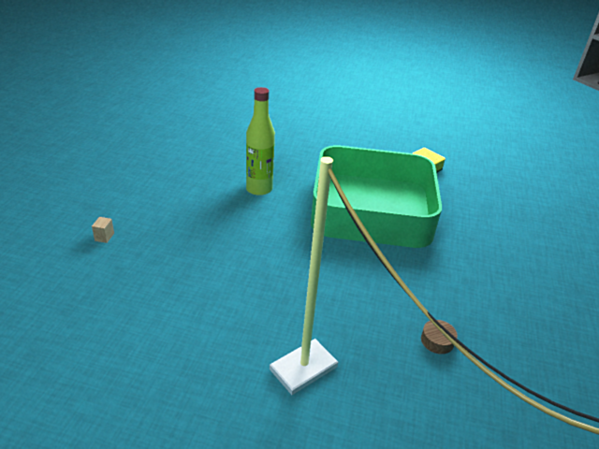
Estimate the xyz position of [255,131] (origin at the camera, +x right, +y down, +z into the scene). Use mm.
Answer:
(-91, -190, 1091)

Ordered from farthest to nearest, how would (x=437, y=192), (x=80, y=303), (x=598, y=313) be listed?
(x=437, y=192)
(x=598, y=313)
(x=80, y=303)

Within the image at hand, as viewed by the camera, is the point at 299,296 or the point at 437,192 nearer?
the point at 299,296

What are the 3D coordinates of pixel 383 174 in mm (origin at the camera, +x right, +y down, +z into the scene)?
(194, -116, 1248)

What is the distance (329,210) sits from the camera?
1.036 m

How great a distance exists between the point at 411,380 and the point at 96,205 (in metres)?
0.716

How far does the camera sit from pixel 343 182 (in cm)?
123.4

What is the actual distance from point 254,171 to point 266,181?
3.7 centimetres

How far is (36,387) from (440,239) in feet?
2.515

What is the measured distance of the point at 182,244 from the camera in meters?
1.027

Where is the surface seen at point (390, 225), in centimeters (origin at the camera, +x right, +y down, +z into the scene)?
(17.6, 0.3, 104.1)

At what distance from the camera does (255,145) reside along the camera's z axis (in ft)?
3.623

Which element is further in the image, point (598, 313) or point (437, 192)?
point (437, 192)

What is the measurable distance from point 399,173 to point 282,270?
418 millimetres

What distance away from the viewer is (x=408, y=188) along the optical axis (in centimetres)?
123.2

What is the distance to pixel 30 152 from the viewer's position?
1.260 m

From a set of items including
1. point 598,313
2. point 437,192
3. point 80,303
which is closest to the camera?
point 80,303

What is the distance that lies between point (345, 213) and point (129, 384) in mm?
497

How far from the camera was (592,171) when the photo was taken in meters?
1.354

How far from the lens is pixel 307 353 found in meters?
0.783

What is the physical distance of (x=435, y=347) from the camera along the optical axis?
849 millimetres

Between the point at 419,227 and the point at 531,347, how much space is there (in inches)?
11.34
